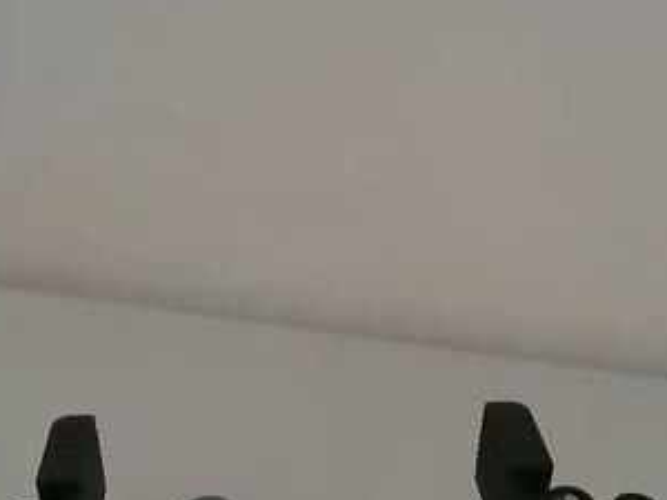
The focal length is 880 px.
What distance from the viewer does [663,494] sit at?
343mm

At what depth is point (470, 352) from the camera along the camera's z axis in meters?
0.426

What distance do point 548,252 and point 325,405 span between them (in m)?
0.124

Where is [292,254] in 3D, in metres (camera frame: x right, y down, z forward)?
(-0.020, 0.003, 0.421)

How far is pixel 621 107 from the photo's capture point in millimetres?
369

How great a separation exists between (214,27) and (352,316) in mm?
151

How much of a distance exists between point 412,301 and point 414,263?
2.0cm

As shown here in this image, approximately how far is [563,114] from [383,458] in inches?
6.26

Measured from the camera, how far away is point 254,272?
0.429m

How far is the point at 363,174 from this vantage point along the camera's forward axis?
1.304ft

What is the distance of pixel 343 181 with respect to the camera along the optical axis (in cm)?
40.0

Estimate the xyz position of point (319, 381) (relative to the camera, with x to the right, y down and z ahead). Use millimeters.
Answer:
(-7, 58, 384)

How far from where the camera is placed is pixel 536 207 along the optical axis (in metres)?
0.395

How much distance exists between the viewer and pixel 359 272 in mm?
421

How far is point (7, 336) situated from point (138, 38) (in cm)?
14.7

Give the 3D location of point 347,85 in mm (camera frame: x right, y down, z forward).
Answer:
(5, -69, 378)

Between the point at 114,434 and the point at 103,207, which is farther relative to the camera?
the point at 103,207

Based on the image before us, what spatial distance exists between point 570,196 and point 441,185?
5.5 cm

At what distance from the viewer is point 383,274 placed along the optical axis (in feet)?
1.378

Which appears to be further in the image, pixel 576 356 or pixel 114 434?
pixel 576 356
